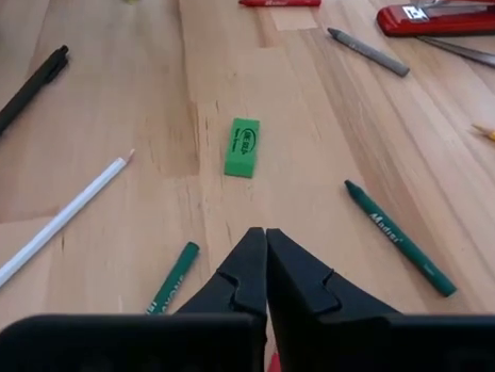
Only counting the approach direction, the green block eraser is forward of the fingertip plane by one hundred forty millimetres.
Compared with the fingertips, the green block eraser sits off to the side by five millimetres to the left.
